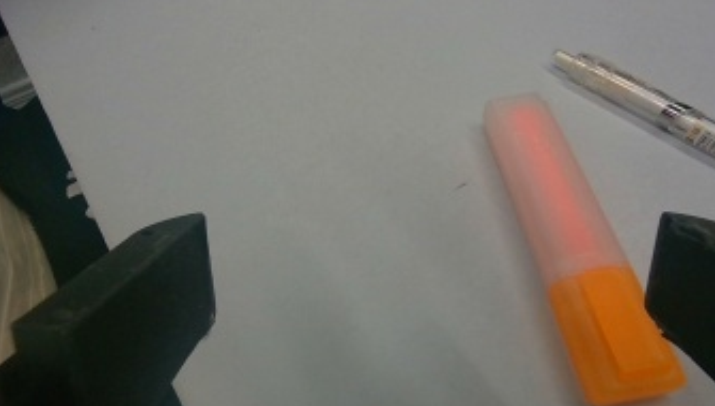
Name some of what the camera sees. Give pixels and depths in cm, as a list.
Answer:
- orange highlighter (575, 253): 14.3 cm

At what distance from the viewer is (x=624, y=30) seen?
0.718 feet

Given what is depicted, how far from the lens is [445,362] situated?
14.4 centimetres

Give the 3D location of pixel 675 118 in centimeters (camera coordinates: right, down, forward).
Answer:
(12.7, -3.4, 17.6)

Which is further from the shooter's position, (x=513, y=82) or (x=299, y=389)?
(x=513, y=82)

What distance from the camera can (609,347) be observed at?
4.90 inches

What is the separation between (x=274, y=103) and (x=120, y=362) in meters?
0.164

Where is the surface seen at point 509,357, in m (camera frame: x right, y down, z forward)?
(0.047, 0.048, 0.142)

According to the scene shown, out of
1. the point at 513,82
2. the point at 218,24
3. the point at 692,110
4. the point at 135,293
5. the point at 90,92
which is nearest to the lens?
the point at 135,293

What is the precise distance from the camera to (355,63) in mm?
225

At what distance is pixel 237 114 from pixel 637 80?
17.5cm

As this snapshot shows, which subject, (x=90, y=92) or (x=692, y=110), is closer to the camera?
(x=692, y=110)

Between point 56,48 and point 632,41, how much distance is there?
29.7cm

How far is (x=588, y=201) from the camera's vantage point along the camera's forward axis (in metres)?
0.155

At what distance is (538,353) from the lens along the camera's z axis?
5.57 inches

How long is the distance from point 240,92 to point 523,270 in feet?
0.492

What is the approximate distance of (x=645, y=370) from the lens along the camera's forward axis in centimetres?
12.1

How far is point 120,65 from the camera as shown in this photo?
0.244 m
